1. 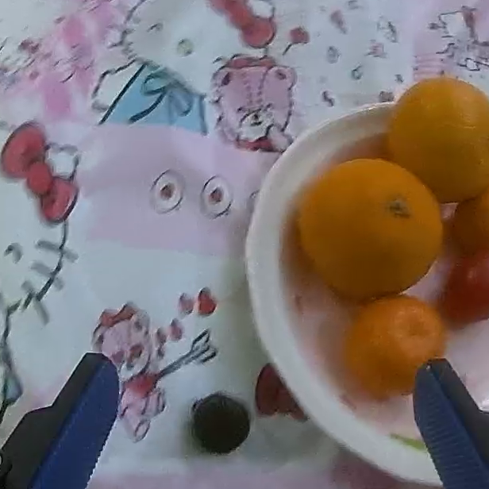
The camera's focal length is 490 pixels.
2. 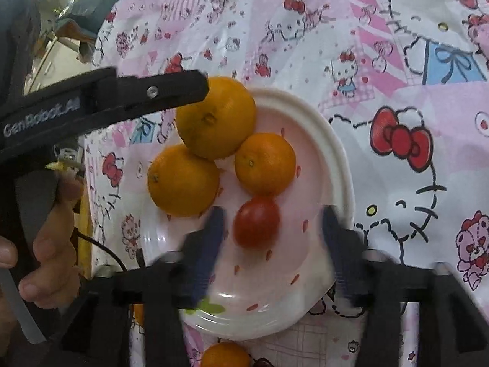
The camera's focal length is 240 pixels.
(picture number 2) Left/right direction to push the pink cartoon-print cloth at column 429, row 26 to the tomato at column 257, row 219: left.
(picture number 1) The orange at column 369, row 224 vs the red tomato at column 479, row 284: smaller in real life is the red tomato.
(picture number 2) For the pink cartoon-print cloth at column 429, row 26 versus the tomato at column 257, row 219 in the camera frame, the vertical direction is up.
